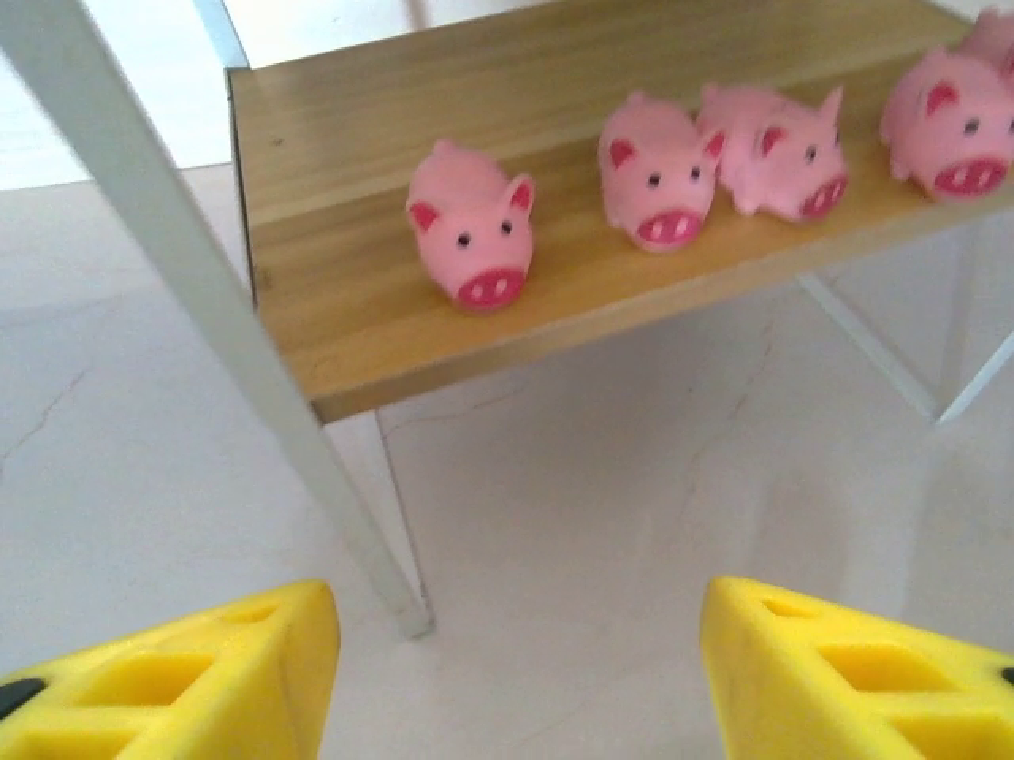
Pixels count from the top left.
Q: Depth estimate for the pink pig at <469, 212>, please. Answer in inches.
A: 6.1 inches.
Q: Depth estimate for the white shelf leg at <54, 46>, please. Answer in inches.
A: 3.2 inches.
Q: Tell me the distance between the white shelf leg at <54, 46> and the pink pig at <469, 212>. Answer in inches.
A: 3.5 inches.
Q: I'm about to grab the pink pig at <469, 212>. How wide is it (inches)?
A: 1.3 inches.
